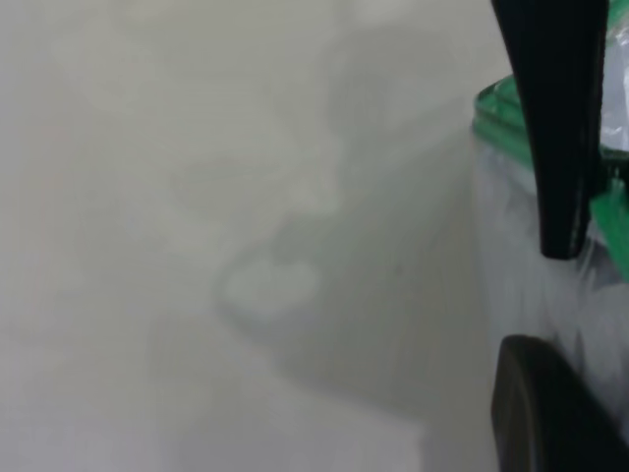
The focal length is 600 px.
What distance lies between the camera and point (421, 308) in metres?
0.286

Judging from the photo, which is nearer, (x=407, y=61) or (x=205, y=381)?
(x=205, y=381)

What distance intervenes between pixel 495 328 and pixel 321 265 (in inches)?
3.49

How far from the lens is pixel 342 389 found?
273 millimetres

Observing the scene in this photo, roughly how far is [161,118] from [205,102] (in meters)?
0.028

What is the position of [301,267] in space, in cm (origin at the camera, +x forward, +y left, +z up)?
(30.4, 1.0, -1.3)

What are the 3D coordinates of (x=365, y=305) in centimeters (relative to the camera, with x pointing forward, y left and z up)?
(29.0, -2.1, -3.0)

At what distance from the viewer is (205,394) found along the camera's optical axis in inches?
11.01

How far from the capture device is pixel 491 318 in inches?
11.01

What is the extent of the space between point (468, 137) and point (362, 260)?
9.3 cm

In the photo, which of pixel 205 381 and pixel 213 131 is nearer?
pixel 205 381

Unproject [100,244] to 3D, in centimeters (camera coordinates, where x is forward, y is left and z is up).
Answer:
(32.6, 11.9, -0.1)

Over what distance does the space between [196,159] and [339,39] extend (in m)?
0.118

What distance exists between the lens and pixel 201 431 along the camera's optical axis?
27.2 centimetres

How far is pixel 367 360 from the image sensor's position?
0.278 m

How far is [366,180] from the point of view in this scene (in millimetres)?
324

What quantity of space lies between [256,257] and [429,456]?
5.02 inches

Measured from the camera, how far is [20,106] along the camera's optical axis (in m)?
0.382

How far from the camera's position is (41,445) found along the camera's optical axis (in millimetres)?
278

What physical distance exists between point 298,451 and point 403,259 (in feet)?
0.341
